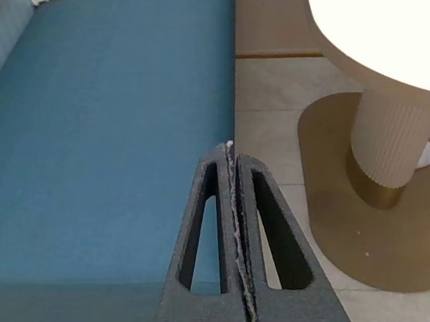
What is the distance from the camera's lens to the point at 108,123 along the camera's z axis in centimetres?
72.7

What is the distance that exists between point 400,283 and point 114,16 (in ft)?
2.935

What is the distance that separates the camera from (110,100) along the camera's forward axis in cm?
77.0

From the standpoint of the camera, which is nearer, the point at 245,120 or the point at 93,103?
the point at 93,103

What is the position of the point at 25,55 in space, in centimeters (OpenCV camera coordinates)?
(-40.0, -22.2, 91.5)

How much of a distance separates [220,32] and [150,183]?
1.420ft

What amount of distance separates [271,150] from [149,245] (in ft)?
2.820

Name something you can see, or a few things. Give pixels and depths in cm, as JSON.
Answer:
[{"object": "dark blue bench seat", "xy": [93, 133], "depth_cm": 71.3}]

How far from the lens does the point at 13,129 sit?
0.735 metres

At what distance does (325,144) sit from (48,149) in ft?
2.936

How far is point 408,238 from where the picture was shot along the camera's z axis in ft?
3.685

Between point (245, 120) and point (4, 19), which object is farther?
point (245, 120)

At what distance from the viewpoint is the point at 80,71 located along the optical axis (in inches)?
33.35

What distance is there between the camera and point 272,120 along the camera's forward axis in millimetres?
1457

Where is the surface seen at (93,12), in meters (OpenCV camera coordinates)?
(-0.284, -0.343, 1.023)

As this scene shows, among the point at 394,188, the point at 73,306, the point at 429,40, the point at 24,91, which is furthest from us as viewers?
the point at 394,188

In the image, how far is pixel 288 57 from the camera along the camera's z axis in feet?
5.536

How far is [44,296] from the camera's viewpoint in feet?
1.813
